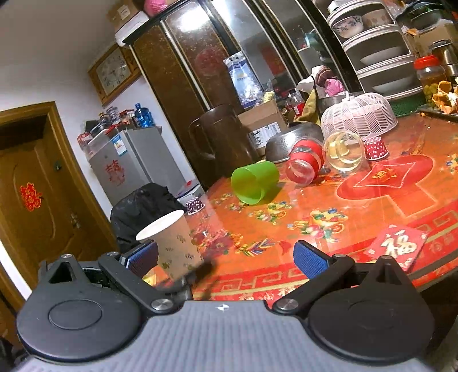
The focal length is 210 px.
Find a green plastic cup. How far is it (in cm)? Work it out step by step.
Position in the image: (252, 181)
Edges: (233, 190), (279, 176)
Size in the image = √((279 − 233)² + (190 − 176)²) = 48 px
True size ≈ 9.3 cm
Depth = focal length × true size / size in the image = 210 × 9.3 / 48 = 40.7 cm
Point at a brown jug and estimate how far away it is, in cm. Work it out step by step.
Position in the image: (226, 136)
Edges: (200, 154), (245, 128)
Size in the image = √((245 − 200)² + (154 − 128)²) = 52 px
True size ≈ 19.4 cm
Depth = focal length × true size / size in the image = 210 × 19.4 / 52 = 78.3 cm
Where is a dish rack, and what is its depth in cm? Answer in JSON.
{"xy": [379, 53], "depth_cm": 39.5}
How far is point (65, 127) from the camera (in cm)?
150.4
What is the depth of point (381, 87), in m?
0.466
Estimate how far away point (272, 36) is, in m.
1.054
